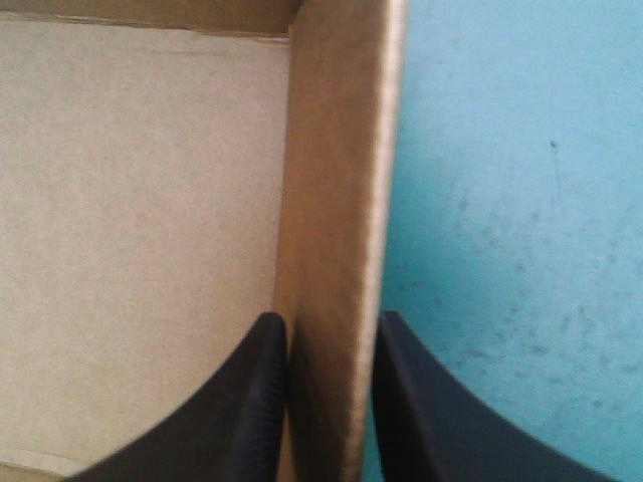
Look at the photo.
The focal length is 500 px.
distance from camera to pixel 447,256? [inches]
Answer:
6.8 inches
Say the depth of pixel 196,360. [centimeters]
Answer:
17.6 centimeters
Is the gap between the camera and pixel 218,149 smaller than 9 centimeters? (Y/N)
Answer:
N
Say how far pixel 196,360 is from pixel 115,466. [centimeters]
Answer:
11.7 centimeters
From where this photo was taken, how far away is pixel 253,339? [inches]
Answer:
4.0 inches
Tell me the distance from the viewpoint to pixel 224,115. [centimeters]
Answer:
16.5 centimeters
